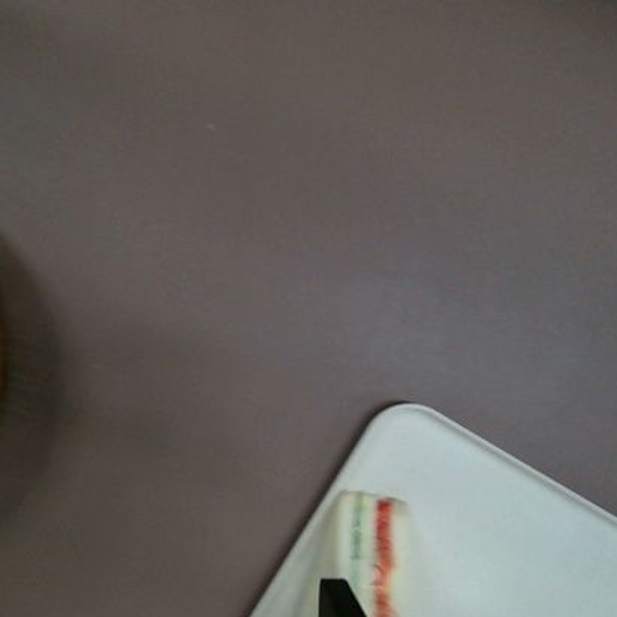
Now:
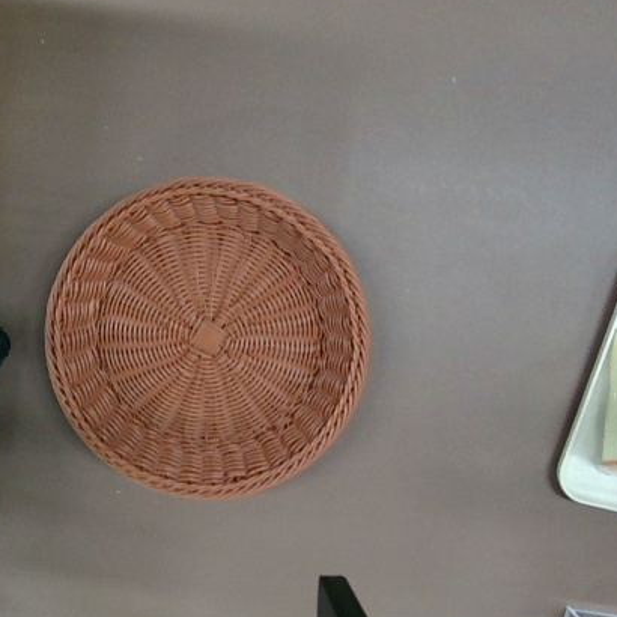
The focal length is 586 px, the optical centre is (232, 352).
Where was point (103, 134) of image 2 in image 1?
out of view
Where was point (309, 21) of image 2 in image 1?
[53, 5]
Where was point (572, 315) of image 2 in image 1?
[294, 457]
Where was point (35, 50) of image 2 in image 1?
out of view
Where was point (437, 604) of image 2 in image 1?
out of view
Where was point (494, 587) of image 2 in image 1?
out of view
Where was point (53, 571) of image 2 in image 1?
out of view
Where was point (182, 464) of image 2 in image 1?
out of view
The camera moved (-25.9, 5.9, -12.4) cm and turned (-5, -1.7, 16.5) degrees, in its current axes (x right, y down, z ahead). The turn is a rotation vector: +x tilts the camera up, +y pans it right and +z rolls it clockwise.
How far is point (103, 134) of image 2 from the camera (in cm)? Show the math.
Same point in image 1: out of view, so can't triangulate
Estimated depth ≈ 54.7 cm
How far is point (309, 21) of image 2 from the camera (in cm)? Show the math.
Same point in image 1: (53, 5)
Lens distortion: small
Without the rotation = (53, 5) rotated by (5, 1.7, -16.5) degrees = (-39, 4)
Parallax in x = -39 - 309 = -348 px
Pixels from centre = -39 - 232 = -271 px
Depth = (focal length · move right - pixels from centre · move ahead) / parallax = (586 · (-25.9) - (-271) · (-12.4)) / (-348) = (-15177.4 - 3360.4) / (-348) = -18537.8 / (-348) = 53.3 cm
